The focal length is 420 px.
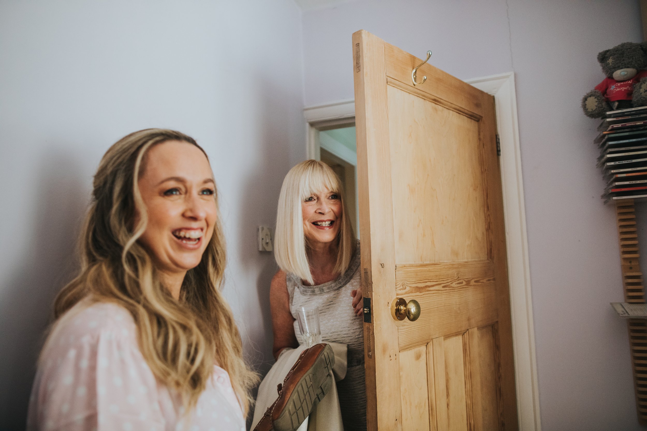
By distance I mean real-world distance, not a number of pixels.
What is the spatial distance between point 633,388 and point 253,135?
198 centimetres

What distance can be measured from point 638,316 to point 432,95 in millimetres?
1166

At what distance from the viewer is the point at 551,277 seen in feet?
6.32

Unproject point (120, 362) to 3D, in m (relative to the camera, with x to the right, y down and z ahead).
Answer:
(-0.33, 0.24, 0.68)

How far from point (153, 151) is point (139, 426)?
0.52 metres

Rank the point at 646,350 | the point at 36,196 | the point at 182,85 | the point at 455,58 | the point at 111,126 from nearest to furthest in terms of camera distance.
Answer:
1. the point at 36,196
2. the point at 111,126
3. the point at 182,85
4. the point at 646,350
5. the point at 455,58

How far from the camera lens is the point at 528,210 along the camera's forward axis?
6.51 ft

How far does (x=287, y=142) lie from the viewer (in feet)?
7.21

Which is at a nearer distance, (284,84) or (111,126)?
(111,126)

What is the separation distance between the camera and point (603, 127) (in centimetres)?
174

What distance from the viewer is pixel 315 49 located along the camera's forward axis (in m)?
2.41

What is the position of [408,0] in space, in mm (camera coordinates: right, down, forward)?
(460, -1159, 2240)

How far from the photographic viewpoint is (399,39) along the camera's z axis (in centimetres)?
224

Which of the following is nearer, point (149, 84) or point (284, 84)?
point (149, 84)

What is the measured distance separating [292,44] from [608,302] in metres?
2.02

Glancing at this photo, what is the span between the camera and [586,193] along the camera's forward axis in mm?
1904

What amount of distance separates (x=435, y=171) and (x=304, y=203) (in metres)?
0.54

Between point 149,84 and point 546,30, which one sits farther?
point 546,30

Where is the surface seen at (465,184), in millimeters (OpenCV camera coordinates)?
(612, -135, 1796)

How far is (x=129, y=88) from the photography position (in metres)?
1.18

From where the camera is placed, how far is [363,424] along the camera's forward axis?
64.2 inches

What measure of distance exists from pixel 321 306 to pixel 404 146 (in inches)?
28.1

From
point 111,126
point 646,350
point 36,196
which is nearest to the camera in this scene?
point 36,196
